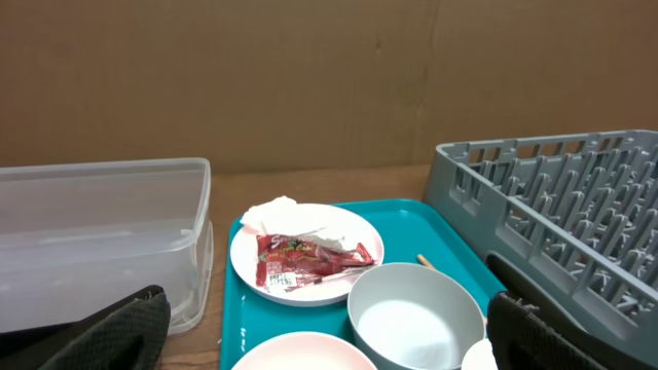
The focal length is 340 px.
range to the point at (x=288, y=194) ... 57.3 cm
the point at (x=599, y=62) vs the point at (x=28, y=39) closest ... the point at (x=28, y=39)
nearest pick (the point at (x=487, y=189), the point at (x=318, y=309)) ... the point at (x=318, y=309)
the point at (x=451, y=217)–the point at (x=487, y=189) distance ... 8.0 cm
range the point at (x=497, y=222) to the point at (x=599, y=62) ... 54.3 cm
